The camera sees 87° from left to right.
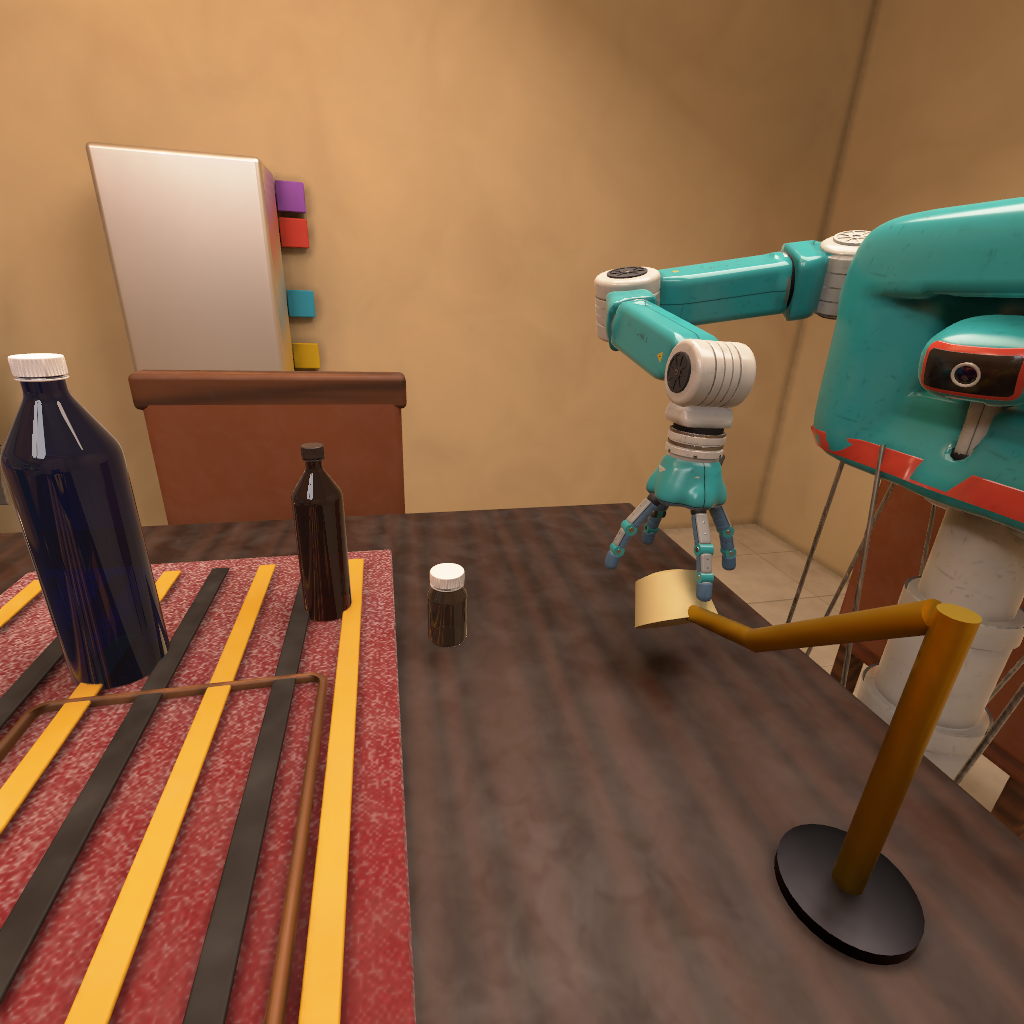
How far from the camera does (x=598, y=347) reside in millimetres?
2493

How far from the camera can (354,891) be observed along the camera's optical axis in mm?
359

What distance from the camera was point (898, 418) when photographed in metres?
0.654

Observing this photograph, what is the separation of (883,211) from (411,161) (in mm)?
1931

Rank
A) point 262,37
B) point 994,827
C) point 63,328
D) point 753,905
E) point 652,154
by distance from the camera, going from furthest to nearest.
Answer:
point 652,154 → point 63,328 → point 262,37 → point 994,827 → point 753,905

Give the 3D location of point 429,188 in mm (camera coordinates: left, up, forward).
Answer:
(323, 1266, 2102)

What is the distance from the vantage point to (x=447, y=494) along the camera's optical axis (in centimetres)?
260.0

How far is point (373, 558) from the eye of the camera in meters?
0.799

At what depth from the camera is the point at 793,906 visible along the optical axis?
1.205ft

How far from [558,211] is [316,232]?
3.208ft

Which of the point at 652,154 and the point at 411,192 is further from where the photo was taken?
the point at 652,154

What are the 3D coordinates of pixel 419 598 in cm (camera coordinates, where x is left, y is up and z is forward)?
(12.4, -11.6, 72.0)

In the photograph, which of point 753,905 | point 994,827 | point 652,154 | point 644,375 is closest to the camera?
point 753,905

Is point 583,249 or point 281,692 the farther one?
point 583,249

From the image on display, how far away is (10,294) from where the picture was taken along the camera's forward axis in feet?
6.345

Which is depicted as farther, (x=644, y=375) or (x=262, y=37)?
(x=644, y=375)

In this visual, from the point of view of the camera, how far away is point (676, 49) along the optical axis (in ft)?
6.929

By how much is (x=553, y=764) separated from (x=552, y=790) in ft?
0.089

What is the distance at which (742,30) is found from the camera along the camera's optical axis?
213.8 centimetres

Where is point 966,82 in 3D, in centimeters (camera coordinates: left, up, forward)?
(-159.9, 151.1, 188.9)

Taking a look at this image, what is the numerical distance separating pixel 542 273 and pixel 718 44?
1.097 meters

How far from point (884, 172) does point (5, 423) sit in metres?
3.651

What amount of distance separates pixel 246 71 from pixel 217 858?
94.55 inches
